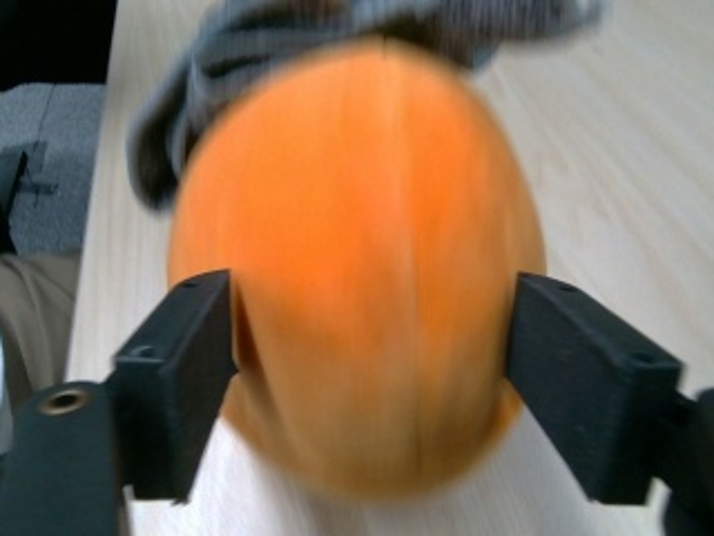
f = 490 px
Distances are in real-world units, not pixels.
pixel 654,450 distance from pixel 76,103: 1.757 m
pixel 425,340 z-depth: 0.091 m
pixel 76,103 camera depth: 1.462 m
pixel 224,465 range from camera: 0.171 m
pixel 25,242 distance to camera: 1.110 m
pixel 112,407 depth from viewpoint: 0.061 m
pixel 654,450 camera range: 0.071 m
